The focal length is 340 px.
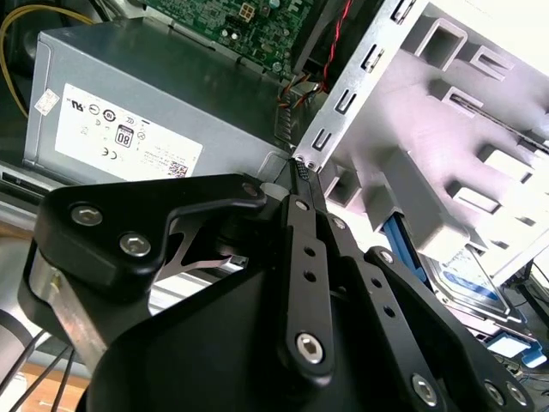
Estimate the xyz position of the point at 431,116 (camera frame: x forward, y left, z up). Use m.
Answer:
(0.328, -0.153, 0.085)

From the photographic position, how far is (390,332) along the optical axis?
0.074m

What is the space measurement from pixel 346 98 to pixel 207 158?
0.274 feet

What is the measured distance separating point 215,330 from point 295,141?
0.158m

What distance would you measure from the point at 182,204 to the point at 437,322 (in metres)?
0.077

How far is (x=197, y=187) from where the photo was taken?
0.104 metres

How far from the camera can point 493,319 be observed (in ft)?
0.862

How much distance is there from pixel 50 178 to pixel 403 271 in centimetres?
20.0

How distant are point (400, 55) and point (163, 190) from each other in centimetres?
28.3

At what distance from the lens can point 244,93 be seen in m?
0.239

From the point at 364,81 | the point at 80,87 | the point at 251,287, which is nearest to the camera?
the point at 251,287

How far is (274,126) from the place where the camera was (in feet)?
0.695

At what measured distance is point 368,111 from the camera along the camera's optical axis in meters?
0.329

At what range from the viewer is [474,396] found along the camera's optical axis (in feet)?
0.236

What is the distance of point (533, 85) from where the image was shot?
30.8 centimetres

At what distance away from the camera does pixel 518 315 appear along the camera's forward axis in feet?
0.937

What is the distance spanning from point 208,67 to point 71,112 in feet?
0.339

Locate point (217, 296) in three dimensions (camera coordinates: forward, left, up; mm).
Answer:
(75, 12, -20)

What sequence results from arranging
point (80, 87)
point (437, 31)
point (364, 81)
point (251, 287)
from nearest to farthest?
point (251, 287)
point (364, 81)
point (80, 87)
point (437, 31)

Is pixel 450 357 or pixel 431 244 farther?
pixel 431 244

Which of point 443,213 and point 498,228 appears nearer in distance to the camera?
point 443,213

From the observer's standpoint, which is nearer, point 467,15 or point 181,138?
point 181,138

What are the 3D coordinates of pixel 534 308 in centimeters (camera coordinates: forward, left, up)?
(114.2, -88.9, -35.6)
